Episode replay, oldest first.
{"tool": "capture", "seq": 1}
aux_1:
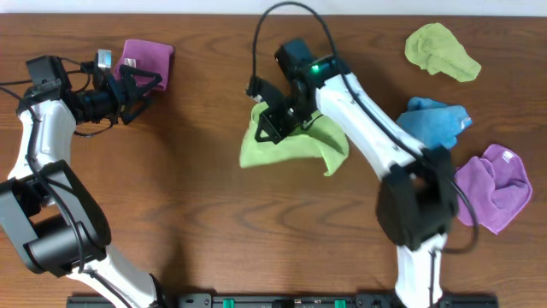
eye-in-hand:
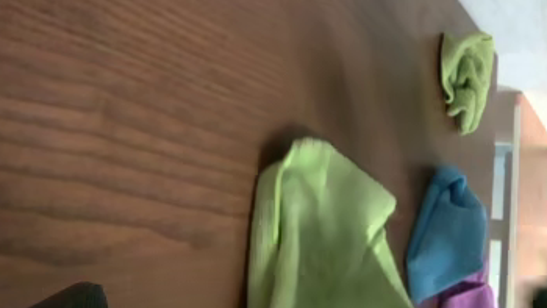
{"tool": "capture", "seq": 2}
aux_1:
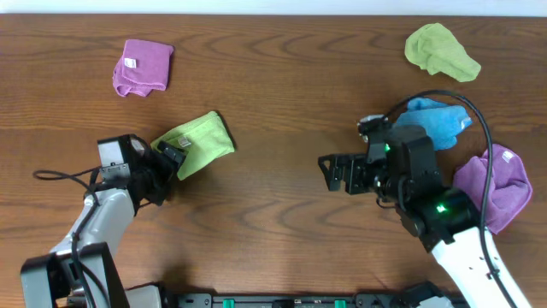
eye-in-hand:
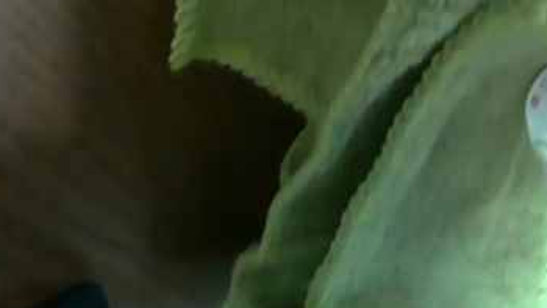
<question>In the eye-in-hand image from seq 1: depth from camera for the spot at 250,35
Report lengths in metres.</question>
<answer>Somewhere near 0.342 m.</answer>
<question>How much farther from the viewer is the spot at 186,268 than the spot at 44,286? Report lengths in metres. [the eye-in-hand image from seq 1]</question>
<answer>0.070 m, approximately.</answer>
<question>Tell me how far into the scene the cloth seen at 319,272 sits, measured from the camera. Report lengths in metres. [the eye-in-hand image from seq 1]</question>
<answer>I'd say 0.364 m.</answer>
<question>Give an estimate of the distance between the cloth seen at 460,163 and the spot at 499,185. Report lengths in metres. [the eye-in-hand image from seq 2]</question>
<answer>Best guess: 0.015 m.</answer>
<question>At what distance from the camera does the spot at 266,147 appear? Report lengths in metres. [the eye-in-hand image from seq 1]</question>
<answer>Maybe 0.364 m.</answer>
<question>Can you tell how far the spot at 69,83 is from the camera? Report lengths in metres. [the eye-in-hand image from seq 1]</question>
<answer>0.236 m.</answer>
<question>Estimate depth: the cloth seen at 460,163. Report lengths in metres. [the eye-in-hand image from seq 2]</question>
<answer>Approximately 0.096 m.</answer>
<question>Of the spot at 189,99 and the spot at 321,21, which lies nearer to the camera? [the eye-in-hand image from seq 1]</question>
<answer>the spot at 189,99</answer>
